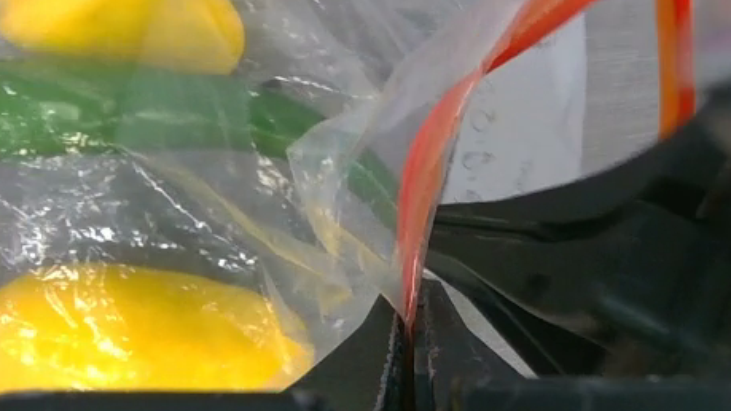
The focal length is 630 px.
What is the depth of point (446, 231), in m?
0.183
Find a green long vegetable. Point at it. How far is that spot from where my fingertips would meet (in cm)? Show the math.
Where the fingertips would meet: at (415, 295), depth ≈ 14.9 cm
Green long vegetable: at (23, 107), depth ≈ 22.9 cm
Ahead = object depth - fingertip depth = 22.9 - 14.9 = 8.0 cm
Right of the fingertips ≈ -14.7 cm
Down from the fingertips ≈ -5.9 cm
Distance = √(ahead² + right² + down²) = √(8.0² + (-14.7)² + (-5.9)²) = 17.7 cm
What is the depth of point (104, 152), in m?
0.240
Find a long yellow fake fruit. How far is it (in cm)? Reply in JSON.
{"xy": [94, 325], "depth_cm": 22.8}
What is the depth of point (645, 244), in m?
0.107
